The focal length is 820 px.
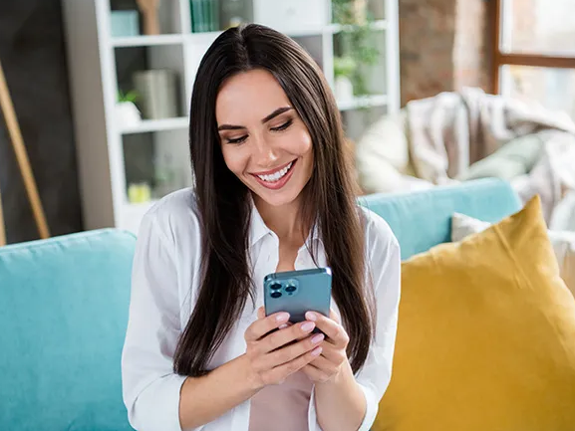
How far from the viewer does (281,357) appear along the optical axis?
108 centimetres

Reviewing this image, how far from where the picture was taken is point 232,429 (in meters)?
1.22

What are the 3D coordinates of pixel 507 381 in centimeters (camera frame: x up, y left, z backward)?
(-31, -41, -152)

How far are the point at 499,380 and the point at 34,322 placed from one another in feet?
2.80

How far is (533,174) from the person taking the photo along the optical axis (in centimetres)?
318

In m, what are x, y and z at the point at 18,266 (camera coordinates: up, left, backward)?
(-0.09, 0.48, -1.47)

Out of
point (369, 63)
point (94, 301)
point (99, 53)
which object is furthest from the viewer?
point (369, 63)

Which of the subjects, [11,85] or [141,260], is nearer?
[141,260]

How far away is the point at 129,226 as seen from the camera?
367cm

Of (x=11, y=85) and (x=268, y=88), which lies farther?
(x=11, y=85)

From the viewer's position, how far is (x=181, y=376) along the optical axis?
1203 mm

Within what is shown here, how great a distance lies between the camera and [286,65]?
1.18 meters

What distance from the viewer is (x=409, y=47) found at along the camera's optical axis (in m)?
4.67

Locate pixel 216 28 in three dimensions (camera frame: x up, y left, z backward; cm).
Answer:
(87, 33, -382)

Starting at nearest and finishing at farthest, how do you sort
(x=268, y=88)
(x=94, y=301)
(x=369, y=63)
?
(x=268, y=88), (x=94, y=301), (x=369, y=63)

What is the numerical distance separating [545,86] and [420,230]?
2.80m

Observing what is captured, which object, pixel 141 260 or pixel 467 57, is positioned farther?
pixel 467 57

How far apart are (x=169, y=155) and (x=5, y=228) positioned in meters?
0.84

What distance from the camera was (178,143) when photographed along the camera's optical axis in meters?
3.90

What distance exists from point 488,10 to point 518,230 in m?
3.10

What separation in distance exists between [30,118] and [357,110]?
1686mm

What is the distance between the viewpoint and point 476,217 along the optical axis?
1.93 metres

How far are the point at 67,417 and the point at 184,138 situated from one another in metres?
2.53
